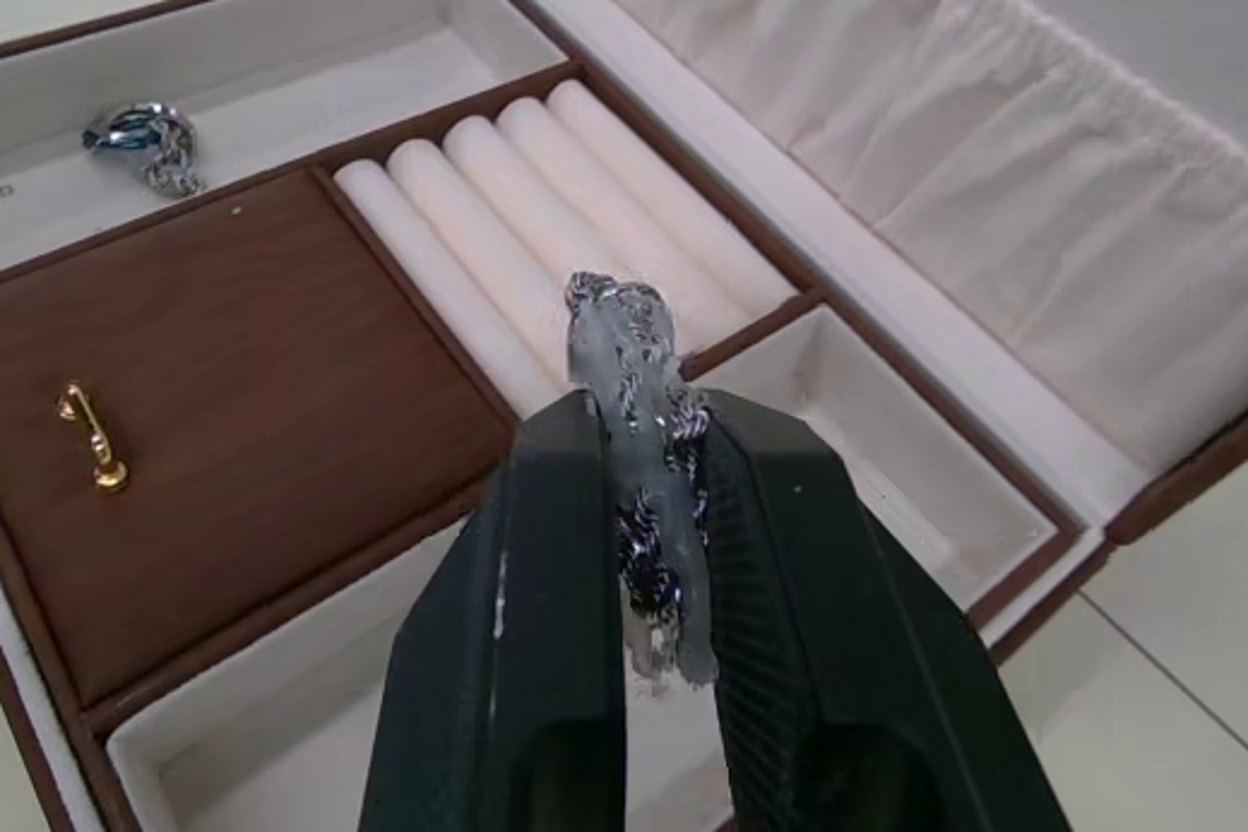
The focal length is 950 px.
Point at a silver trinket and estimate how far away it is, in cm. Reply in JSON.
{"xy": [628, 397], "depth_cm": 9.5}
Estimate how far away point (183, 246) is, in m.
0.181
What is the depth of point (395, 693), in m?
0.065
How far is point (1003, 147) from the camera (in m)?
0.190
